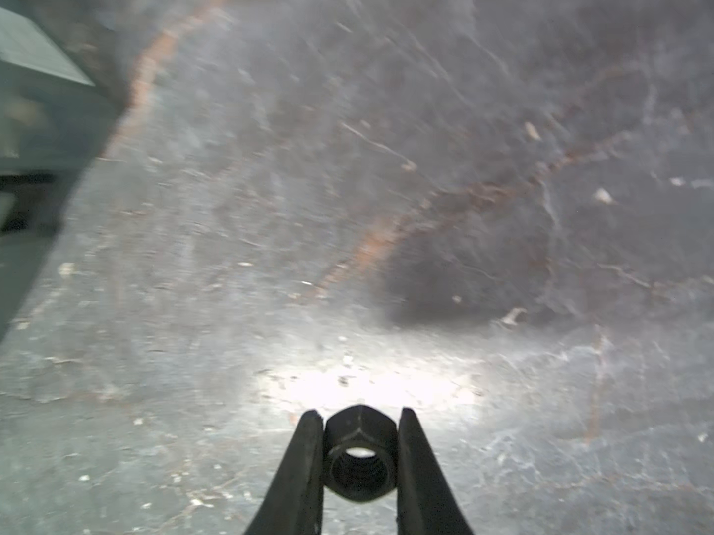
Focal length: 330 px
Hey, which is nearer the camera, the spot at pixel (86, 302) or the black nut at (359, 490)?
The black nut at (359, 490).

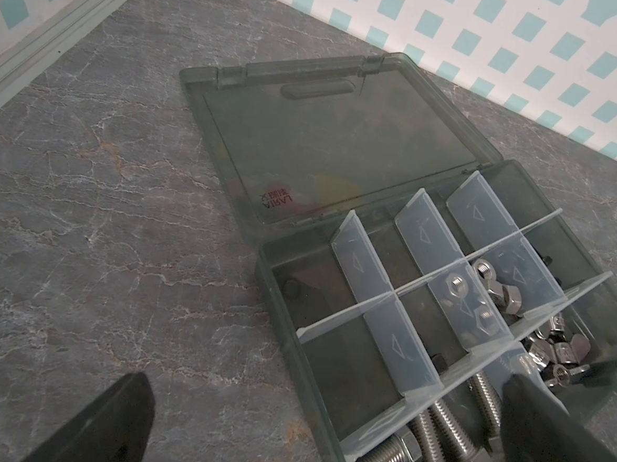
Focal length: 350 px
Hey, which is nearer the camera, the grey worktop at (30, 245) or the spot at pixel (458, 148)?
The grey worktop at (30, 245).

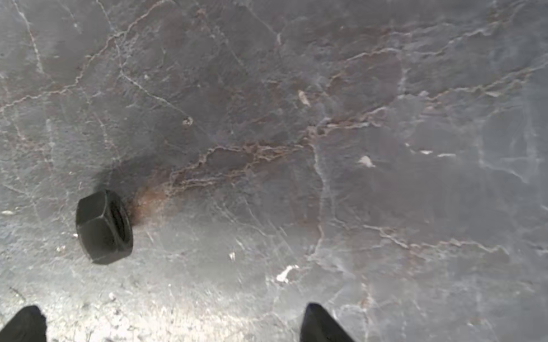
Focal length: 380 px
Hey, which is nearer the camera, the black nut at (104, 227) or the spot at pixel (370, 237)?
The black nut at (104, 227).

